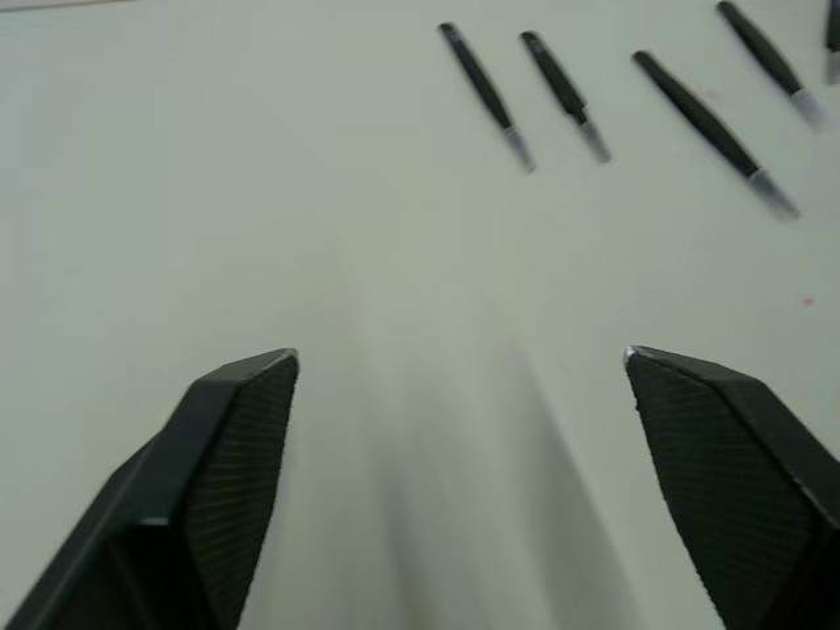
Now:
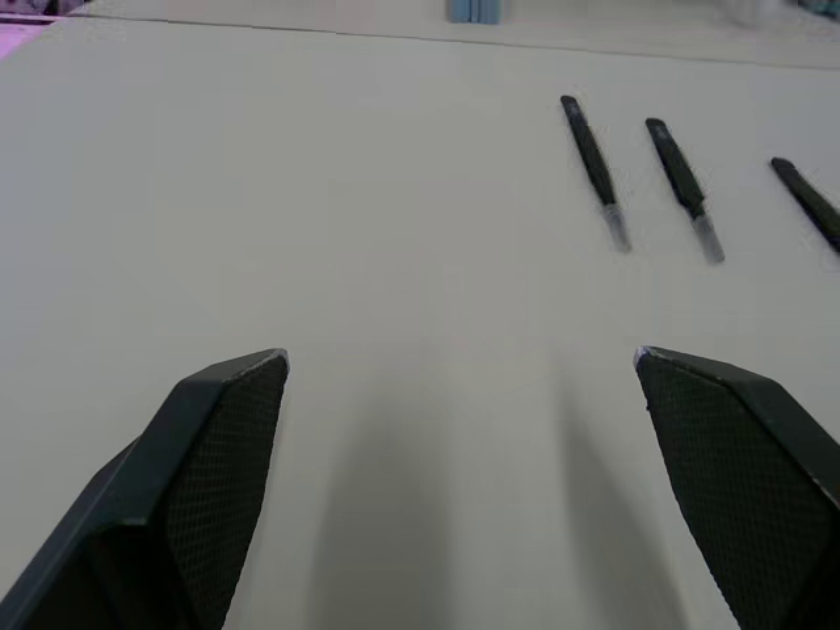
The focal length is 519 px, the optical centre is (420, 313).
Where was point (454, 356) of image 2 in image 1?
[406, 296]
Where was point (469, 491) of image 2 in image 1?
[448, 404]
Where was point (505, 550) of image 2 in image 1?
[488, 441]
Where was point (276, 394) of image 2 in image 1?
on the gripper
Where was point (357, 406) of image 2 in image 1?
[336, 360]
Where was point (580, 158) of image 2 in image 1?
[471, 85]
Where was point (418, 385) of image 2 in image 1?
[382, 329]
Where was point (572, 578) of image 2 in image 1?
[543, 446]
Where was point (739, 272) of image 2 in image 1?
[625, 166]
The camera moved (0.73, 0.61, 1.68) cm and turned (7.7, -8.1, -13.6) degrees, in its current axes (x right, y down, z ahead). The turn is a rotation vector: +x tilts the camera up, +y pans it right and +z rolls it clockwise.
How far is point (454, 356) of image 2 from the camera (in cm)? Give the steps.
Match in image 1: (406, 296)
Lens distortion: small
Corrected for the turn = (406, 296) rotated by (-7.7, 8.1, 13.6) degrees = (475, 371)
Disparity in x = 475 - 454 = 21 px
Pixels from centre = 475 - 420 = 55 px
Depth = (focal length * move right - pixels from centre * move ahead) / disparity = (519 * 0.73 - 55 * 1.68) / 21 = (378.87 - 92.4) / 21 = 286.47 / 21 = 13.6 cm
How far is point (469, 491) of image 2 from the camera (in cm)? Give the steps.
Match in image 1: (448, 404)
Lens distortion: small
Corrected for the turn = (448, 404) rotated by (-7.7, 8.1, 13.6) degrees = (492, 493)
Disparity in x = 492 - 469 = 23 px
Pixels from centre = 492 - 420 = 72 px
Depth = (focal length * move right - pixels from centre * move ahead) / disparity = (519 * 0.73 - 72 * 1.68) / 23 = (378.87 - 120.96) / 23 = 257.91 / 23 = 11.2 cm
